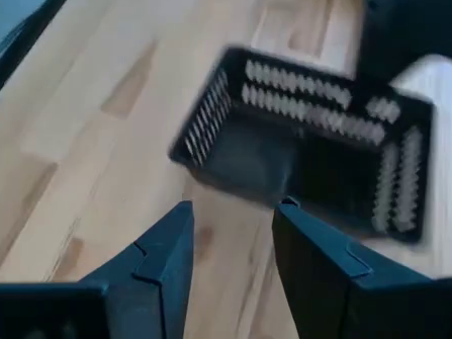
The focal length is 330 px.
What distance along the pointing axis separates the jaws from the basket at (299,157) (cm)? 21.9 centimetres or so.
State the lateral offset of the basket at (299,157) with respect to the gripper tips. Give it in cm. Probably 8.7 centimetres to the right.
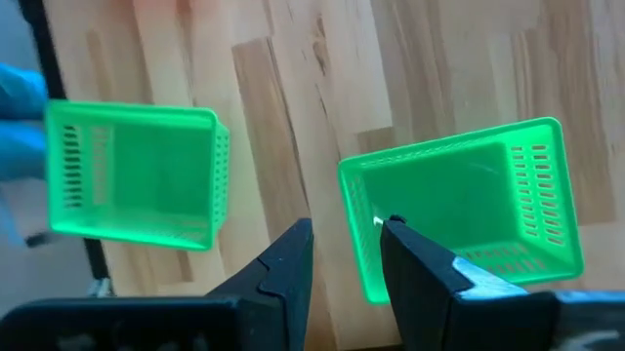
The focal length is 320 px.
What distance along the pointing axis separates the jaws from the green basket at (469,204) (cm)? 15.4 centimetres or so.
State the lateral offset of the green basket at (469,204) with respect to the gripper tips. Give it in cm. Probably 12.1 centimetres to the right.
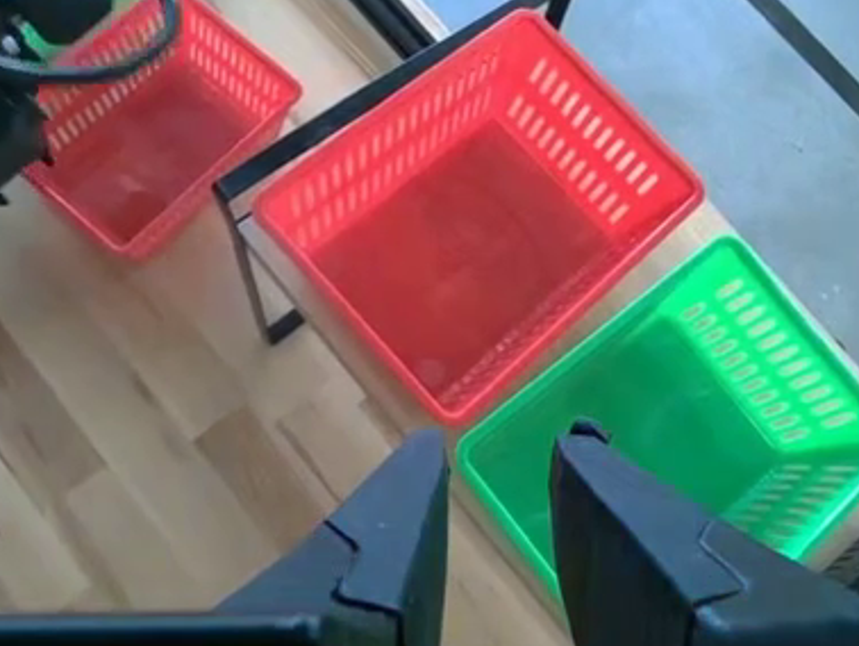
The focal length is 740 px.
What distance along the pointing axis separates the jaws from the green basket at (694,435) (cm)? 20.6 centimetres or so.
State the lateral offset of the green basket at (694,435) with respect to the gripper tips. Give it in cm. Probably 10.9 centimetres to the right.
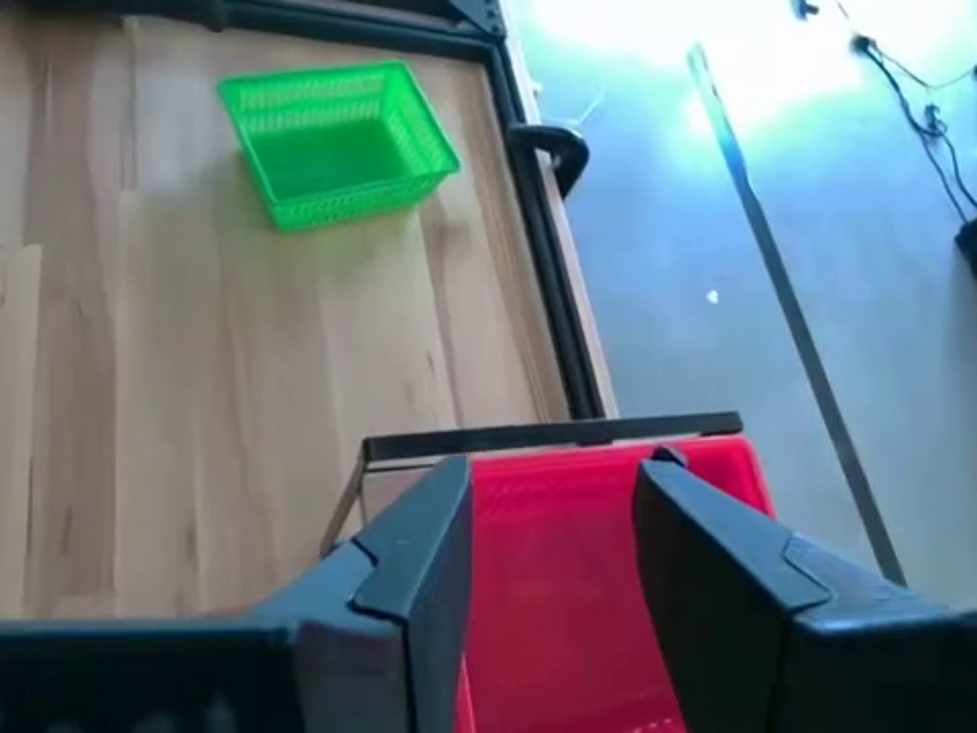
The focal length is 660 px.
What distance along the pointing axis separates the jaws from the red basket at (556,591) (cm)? 16.2 centimetres or so.
